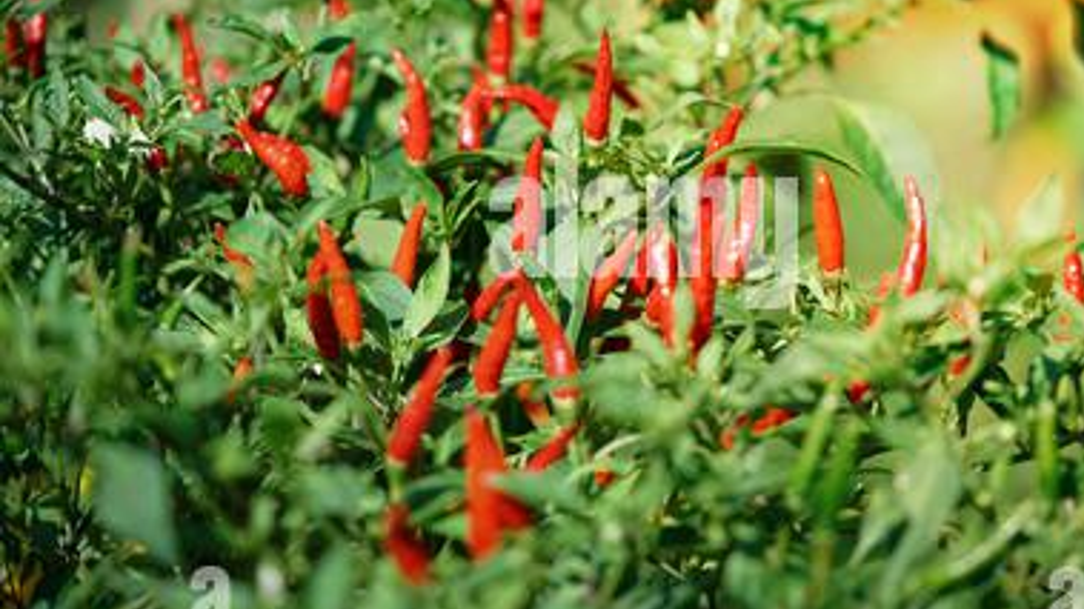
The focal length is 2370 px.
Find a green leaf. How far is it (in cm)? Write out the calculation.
Location: (135, 498)
Endpoints: (107, 444), (170, 561)
Apparent size = √((170 - 107)² + (561 - 444)²) = 133 px
Actual size ≈ 3.7 cm
Depth = focal length · actual size / apparent size = 2370 · 3.7 / 133 = 65.9 cm
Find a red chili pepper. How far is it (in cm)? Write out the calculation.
Location: (484, 493)
Endpoints: (473, 407), (493, 550)
Apparent size = √((493 - 473)² + (550 - 407)²) = 144 px
Actual size ≈ 4.3 cm
Depth = focal length · actual size / apparent size = 2370 · 4.3 / 144 = 70.8 cm
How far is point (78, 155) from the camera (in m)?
0.874
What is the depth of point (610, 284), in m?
0.847
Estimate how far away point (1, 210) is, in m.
0.874
